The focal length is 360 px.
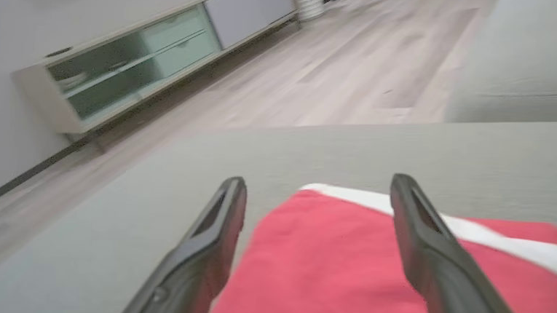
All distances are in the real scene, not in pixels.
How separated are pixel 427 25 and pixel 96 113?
72.94 inches

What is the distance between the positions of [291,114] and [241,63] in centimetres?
130.6

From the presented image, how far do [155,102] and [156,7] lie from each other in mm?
623

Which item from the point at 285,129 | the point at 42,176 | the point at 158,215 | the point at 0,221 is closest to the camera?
the point at 158,215

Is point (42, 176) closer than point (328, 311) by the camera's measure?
No

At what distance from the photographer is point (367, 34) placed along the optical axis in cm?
221.2

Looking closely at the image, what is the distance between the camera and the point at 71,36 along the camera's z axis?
2.083m

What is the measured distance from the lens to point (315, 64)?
2.026 meters

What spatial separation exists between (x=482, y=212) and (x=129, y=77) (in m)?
2.149

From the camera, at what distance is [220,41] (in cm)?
241.1

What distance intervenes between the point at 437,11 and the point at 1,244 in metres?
2.503

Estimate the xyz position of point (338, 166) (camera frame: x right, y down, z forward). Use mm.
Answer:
(58, 9, 343)

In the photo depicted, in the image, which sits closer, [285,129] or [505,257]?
[505,257]

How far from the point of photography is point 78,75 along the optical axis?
75.14 inches

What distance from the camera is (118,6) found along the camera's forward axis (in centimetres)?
225.0

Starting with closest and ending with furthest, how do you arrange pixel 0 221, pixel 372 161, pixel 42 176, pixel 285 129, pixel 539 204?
1. pixel 539 204
2. pixel 372 161
3. pixel 285 129
4. pixel 0 221
5. pixel 42 176

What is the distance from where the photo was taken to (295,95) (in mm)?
1712

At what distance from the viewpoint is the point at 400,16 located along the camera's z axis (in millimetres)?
2329

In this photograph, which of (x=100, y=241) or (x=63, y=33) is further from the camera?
(x=63, y=33)

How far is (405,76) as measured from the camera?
1.451 meters

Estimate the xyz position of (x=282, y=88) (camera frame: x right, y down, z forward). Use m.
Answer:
(0.021, -0.352, 1.859)

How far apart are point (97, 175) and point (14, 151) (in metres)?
0.612

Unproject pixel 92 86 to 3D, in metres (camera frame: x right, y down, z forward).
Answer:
(-0.961, -0.365, 1.948)
